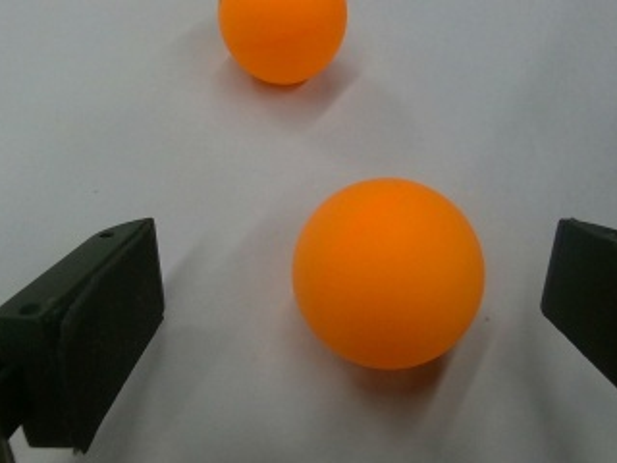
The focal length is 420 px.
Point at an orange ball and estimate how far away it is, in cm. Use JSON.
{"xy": [388, 265], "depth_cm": 7.6}
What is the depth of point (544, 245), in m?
0.123
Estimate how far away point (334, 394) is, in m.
0.096
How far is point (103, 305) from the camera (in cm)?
6.8
